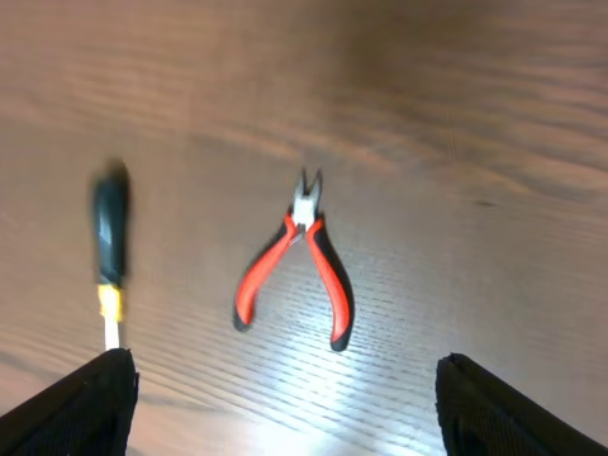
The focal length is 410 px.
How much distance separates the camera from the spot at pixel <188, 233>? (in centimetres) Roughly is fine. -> 28
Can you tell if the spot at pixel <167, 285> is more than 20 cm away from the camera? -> yes
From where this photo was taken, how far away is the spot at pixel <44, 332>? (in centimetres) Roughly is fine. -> 31
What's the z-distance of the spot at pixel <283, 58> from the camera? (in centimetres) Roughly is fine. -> 25
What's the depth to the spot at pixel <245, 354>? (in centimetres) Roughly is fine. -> 28
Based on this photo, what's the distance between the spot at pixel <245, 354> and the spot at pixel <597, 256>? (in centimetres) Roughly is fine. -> 22
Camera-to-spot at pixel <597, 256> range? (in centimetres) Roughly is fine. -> 23
